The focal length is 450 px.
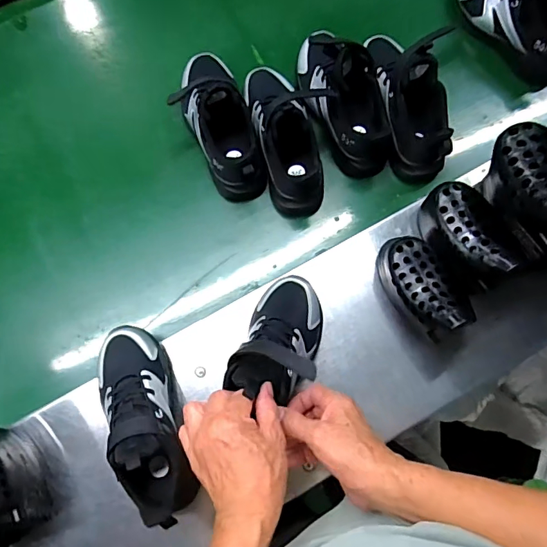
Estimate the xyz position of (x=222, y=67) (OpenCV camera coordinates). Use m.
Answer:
(-0.069, -0.280, 0.613)

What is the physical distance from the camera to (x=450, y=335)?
55.1 centimetres

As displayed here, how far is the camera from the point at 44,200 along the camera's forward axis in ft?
2.017

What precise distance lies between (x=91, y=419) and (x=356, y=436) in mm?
322

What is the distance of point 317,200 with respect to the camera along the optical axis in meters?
0.606

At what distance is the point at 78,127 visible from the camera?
2.087 feet

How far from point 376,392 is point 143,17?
62.8cm

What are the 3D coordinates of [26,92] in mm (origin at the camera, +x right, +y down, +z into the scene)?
(-352, -258, 643)

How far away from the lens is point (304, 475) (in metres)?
0.529

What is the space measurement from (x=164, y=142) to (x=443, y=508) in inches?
21.61

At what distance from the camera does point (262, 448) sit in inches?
15.18

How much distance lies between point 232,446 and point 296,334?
157 millimetres

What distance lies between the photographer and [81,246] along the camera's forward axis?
616mm

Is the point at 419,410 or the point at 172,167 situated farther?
the point at 172,167

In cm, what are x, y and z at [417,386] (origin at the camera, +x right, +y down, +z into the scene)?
(17.2, 13.5, 54.2)

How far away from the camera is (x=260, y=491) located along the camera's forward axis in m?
0.370

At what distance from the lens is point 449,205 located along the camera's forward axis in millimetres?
506

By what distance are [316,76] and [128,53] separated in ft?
0.925

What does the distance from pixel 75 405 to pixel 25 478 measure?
8.9 cm

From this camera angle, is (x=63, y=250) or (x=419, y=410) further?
(x=63, y=250)
